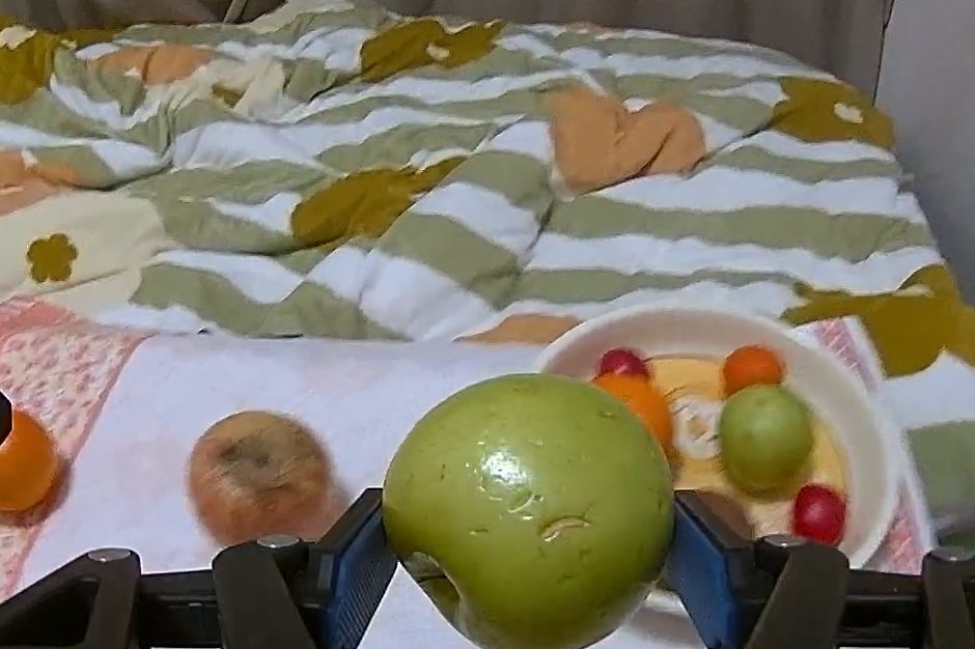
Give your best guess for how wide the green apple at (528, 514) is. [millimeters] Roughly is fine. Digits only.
45

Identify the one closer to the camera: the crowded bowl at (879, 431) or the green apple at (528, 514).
green apple

